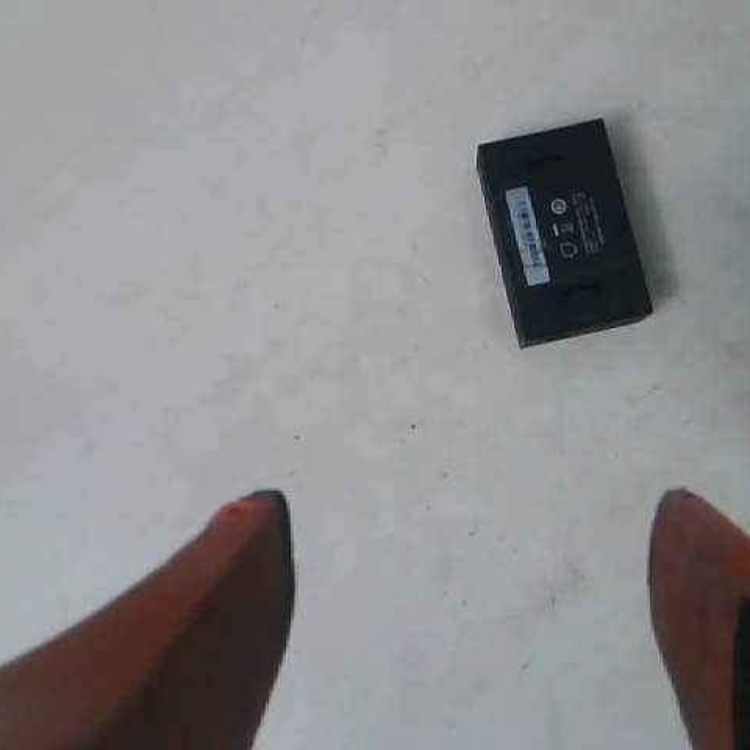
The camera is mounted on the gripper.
<question>I want to touch the black network box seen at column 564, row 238. How should I move, in my own frame? A rough figure will do.</question>
<answer>1 inch right, 0 inches up, 8 inches forward</answer>
